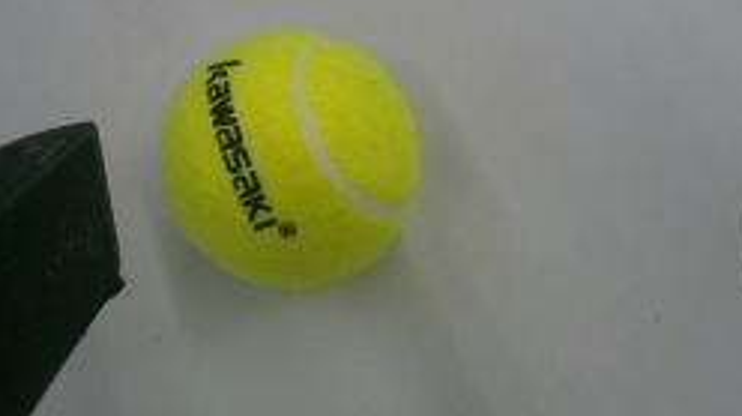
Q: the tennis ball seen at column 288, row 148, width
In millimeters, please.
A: About 61 millimeters across.
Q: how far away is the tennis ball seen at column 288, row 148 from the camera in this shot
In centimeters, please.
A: Its depth is about 14.3 centimeters.
